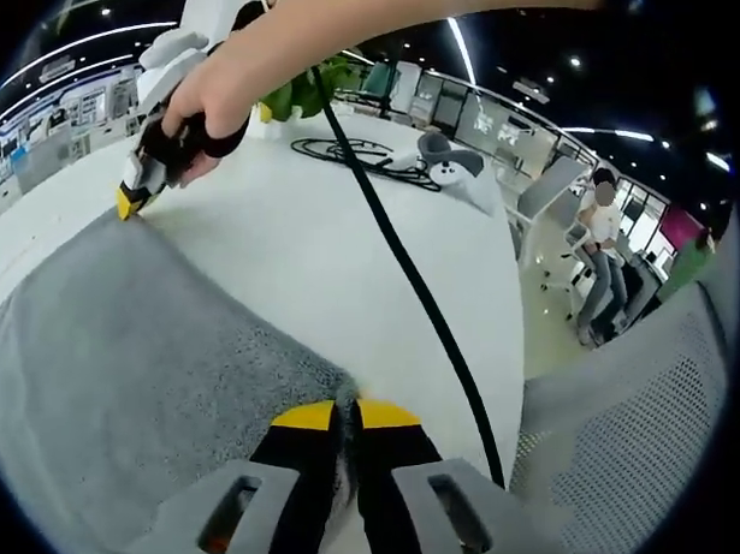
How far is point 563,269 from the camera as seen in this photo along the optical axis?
239.2cm

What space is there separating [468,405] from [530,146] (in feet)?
20.333

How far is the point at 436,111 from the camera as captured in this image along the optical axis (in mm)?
4796

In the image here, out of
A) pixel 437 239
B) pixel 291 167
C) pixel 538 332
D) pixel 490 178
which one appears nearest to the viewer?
pixel 437 239

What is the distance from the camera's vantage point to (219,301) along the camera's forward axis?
141 mm

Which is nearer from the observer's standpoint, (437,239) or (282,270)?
(282,270)

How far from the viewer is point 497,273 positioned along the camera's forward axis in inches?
10.68

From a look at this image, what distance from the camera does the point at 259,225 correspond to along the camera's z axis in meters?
0.225

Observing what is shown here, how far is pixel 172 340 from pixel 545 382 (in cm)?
26.6

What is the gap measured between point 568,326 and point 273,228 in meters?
2.344

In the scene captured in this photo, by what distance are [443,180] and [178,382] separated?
0.469m

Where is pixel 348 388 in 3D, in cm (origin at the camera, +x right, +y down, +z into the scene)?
(-1.1, 5.7, 12.2)

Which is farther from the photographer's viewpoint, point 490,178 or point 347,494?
point 490,178

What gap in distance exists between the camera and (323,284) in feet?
0.614

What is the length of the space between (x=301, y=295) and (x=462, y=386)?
12.6cm

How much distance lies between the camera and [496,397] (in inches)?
5.78

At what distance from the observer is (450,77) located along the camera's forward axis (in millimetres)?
4181

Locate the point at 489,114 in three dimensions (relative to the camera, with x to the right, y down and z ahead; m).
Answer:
(2.677, -3.599, 4.351)

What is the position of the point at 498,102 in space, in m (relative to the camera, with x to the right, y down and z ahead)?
(2.902, -3.874, 4.130)

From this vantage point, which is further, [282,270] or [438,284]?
[438,284]

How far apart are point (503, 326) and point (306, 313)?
6.65 inches

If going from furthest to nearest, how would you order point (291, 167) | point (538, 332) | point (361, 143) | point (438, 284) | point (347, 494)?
point (538, 332) → point (361, 143) → point (291, 167) → point (438, 284) → point (347, 494)

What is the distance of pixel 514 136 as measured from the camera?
434.8 cm
